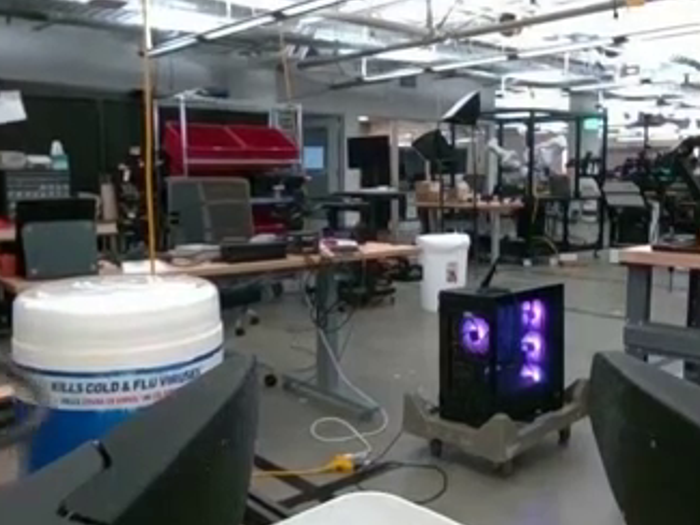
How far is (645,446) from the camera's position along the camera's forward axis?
88mm

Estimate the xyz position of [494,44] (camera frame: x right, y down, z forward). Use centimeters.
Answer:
(111.3, -168.5, 535.1)

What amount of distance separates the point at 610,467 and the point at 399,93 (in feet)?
18.118

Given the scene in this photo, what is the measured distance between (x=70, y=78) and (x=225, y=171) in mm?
2062

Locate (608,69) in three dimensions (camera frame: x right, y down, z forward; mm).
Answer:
(1945, -1450, 5210)

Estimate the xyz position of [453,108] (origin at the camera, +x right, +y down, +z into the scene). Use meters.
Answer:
(0.791, -1.177, 5.319)

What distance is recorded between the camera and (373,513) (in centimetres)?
38.9

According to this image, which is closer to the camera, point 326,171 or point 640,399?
point 640,399

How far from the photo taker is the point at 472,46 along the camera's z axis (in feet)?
17.613

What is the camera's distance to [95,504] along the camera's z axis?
0.061m

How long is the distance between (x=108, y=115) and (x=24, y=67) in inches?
27.28

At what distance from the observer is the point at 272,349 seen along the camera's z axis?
3.912 metres

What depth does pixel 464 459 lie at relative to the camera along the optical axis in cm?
239.0

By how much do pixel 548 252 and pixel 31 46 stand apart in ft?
12.831

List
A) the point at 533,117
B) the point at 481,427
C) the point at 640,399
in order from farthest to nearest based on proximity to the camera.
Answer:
the point at 533,117 > the point at 481,427 > the point at 640,399

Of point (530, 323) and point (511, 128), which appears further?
point (511, 128)

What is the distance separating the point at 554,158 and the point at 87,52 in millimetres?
3469

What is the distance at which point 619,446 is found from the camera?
95 millimetres

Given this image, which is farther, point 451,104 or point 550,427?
point 451,104

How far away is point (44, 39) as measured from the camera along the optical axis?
489.9 centimetres

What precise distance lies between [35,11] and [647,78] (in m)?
4.410

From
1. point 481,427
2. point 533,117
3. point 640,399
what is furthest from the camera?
point 533,117

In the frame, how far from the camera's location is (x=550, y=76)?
17.603 ft
